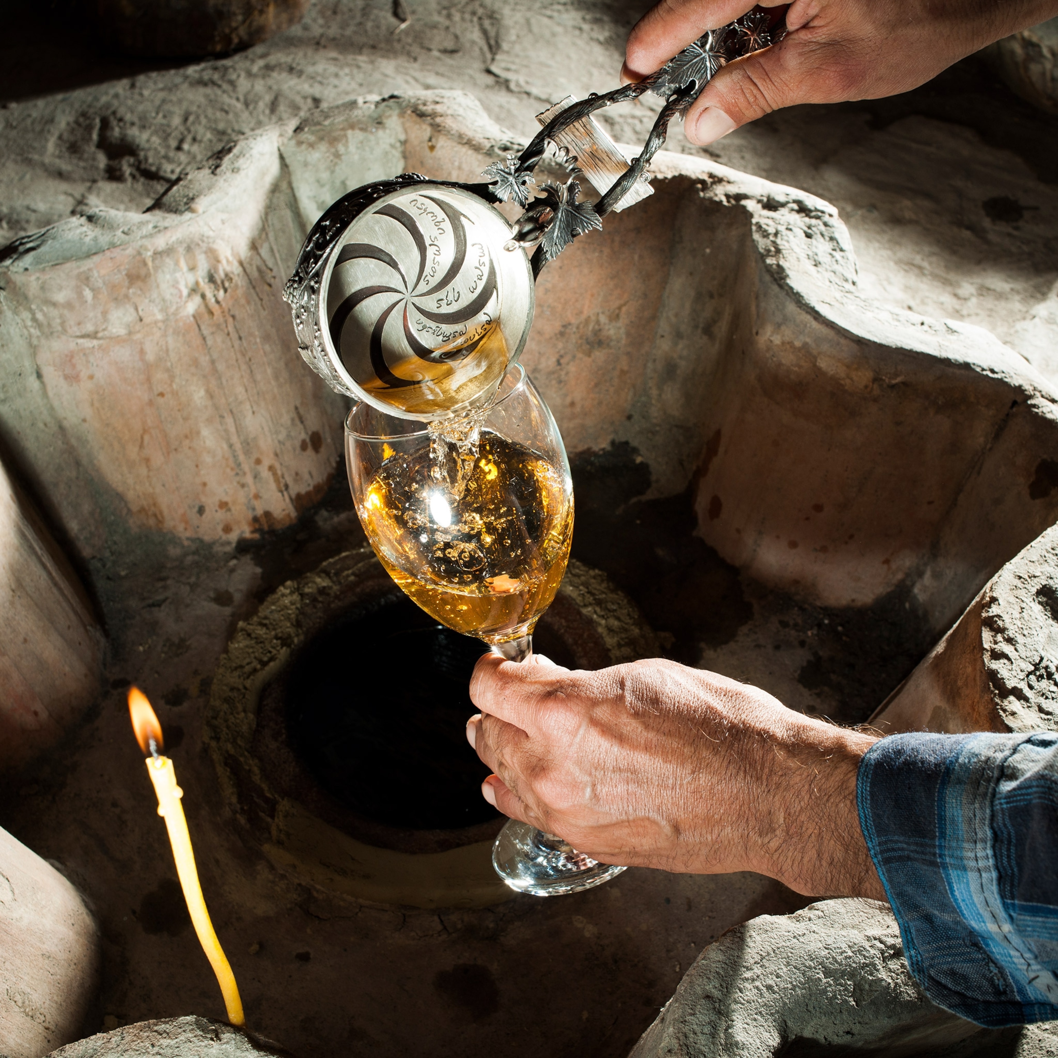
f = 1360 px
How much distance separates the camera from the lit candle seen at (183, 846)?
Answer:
45 cm
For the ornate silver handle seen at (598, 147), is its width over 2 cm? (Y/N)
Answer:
Y
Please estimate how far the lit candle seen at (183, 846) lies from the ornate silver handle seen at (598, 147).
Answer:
31 cm
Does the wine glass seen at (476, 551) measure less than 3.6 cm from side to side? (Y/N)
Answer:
N
